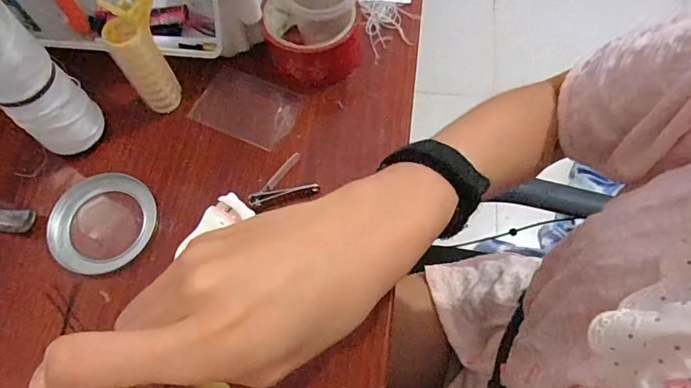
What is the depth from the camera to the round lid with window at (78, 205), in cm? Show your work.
Edge pixels: (47, 223), (157, 223)
Physical size parallel to the image plane ≈ 9.4 cm
Apparent size = 157 - 47 = 110 px
Focal length ≈ 440 px
Depth = focal length * physical size / apparent size = 440 * 9.4 / 110 = 37.6 cm
